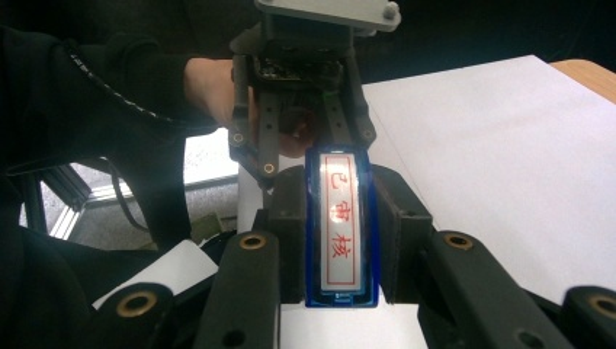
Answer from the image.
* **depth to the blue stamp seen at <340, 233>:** 8.4 cm
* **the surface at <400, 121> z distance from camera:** 43.5 cm
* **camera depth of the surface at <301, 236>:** 7.5 cm
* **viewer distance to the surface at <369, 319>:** 25.4 cm
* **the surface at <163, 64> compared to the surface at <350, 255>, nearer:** The surface at <350, 255>
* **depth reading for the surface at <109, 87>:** 27.1 cm
